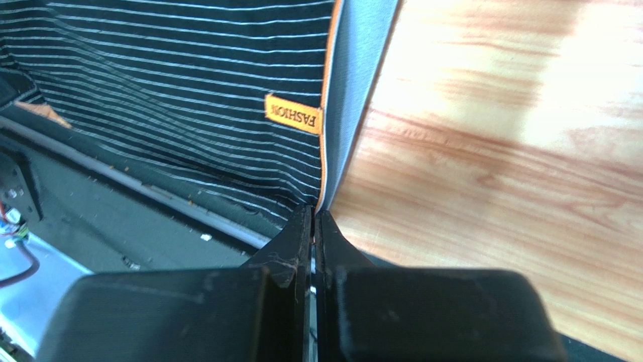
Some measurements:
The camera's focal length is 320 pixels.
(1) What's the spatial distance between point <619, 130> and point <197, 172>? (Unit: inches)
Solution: About 7.2 inches, straight-line.
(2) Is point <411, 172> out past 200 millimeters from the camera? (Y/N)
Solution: N.
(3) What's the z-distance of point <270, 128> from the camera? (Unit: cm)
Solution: Estimated at 14.5 centimeters.
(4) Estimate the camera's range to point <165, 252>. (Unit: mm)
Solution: About 238 millimeters.
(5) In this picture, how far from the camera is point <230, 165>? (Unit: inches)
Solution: It's 6.7 inches away.
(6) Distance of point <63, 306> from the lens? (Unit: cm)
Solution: Approximately 3.3 centimeters.
